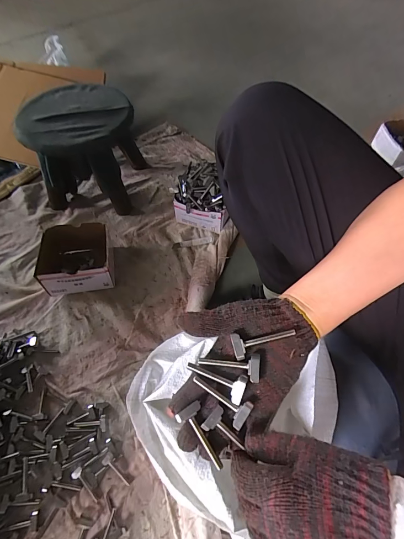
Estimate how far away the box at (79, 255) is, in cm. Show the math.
Edge pixels: (35, 266), (114, 265)
True size ≈ 18.1 cm
Size in pixels = √((114 - 35)² + (266 - 265)²) = 79 px
Focal length ≈ 310 px
Depth = focal length × true size / size in pixels = 310 × 18.1 / 79 = 71.0 cm
